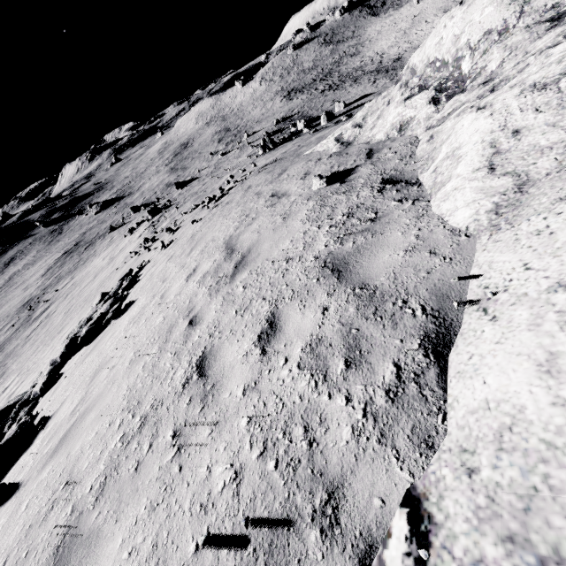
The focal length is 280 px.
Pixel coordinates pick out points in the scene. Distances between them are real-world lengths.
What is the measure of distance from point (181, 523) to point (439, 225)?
3731 millimetres

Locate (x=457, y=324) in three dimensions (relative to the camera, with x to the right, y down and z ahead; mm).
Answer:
(1343, 316, 2176)

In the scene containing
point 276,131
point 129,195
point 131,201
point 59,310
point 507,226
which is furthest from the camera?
point 129,195

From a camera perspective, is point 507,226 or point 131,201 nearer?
point 507,226

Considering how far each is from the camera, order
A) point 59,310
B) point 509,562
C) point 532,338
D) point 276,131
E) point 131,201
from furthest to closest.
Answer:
point 131,201 → point 276,131 → point 59,310 → point 532,338 → point 509,562

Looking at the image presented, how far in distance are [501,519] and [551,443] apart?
0.41m

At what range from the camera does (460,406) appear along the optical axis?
1742 millimetres

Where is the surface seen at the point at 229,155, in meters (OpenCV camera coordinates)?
(-9.64, -23.02, 50.97)

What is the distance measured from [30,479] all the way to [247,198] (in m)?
8.61

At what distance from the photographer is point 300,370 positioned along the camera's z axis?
106 inches

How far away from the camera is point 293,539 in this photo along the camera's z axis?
1.73m

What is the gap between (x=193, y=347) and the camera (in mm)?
4238

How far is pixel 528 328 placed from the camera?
68.8 inches

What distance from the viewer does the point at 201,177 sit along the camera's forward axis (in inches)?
1864

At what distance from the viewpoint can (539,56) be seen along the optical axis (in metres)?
4.03

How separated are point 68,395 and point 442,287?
308 inches

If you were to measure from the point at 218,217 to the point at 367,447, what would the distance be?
955cm

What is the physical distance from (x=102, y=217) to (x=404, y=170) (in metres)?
77.9

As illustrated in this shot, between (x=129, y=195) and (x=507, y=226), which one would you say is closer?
(x=507, y=226)

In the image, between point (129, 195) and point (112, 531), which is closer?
point (112, 531)

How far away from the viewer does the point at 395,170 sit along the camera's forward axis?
501cm

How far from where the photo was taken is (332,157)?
8039 millimetres

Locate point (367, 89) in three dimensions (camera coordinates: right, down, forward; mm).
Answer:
(12021, -27505, 40281)
